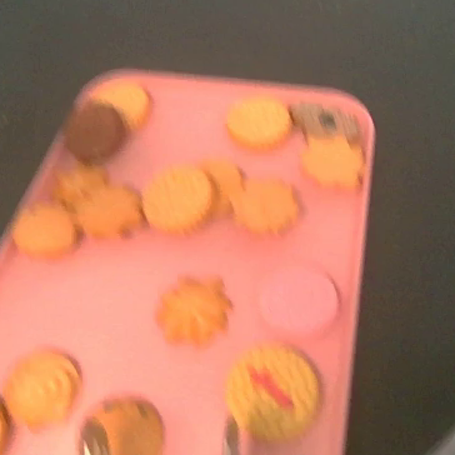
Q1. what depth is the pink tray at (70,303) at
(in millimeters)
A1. 327 mm

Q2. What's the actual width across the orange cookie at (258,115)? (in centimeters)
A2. 4.6 cm

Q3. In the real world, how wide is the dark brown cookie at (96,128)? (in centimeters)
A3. 4.3 cm

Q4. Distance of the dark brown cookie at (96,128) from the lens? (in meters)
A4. 0.381 m

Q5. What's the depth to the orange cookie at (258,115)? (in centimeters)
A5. 39.1 cm

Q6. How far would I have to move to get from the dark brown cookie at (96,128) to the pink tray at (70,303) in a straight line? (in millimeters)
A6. 124 mm

